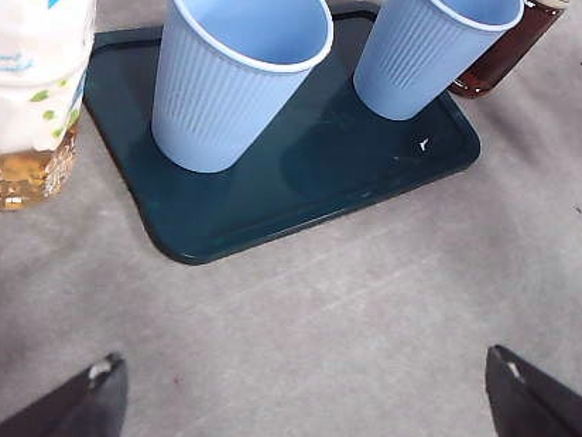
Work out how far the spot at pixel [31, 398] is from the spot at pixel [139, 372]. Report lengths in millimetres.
That's roughly 49 mm.
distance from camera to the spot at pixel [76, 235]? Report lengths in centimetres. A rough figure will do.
Depth: 34 cm.
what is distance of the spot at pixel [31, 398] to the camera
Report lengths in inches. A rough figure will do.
Estimated at 12 in.
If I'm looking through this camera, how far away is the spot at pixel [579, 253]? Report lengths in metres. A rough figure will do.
That's 0.48 m.
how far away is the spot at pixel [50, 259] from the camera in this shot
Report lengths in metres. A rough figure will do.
About 0.33 m from the camera.
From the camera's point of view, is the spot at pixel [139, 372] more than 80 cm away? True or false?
false
